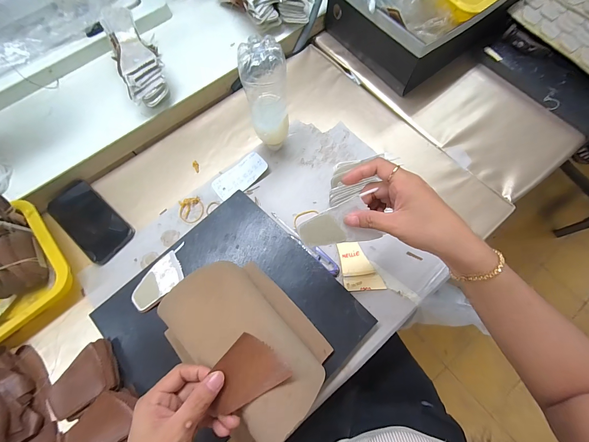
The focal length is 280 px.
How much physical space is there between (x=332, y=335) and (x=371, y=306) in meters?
0.078

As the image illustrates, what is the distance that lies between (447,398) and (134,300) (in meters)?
1.124

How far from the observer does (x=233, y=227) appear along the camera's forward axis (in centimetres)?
45.5

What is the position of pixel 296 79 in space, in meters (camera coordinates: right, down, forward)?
(0.004, -0.299, 0.586)

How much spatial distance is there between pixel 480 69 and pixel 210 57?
0.560 meters

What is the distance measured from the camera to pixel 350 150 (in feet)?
1.703

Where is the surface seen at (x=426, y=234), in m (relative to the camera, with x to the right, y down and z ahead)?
(0.126, 0.013, 0.265)

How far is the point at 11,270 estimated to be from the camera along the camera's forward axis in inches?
16.39

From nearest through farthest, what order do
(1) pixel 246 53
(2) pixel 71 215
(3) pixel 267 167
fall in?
1. (1) pixel 246 53
2. (3) pixel 267 167
3. (2) pixel 71 215

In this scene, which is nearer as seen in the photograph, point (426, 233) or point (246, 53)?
point (426, 233)

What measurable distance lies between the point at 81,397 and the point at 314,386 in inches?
12.38

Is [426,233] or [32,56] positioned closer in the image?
[426,233]

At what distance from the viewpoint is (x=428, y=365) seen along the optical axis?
105.3cm

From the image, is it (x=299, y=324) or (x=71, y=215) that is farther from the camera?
(x=71, y=215)

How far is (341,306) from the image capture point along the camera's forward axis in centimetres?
41.2

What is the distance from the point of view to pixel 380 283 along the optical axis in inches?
17.16

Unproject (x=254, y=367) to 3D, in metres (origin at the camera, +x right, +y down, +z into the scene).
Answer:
(-0.039, 0.144, 0.273)

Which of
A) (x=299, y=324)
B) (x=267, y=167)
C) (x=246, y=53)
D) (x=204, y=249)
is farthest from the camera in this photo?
(x=267, y=167)

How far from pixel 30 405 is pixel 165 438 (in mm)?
320

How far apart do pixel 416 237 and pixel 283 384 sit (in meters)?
0.191

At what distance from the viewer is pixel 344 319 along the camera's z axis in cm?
40.6

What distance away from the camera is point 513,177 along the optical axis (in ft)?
1.630

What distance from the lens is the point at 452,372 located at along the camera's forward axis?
102.6 centimetres
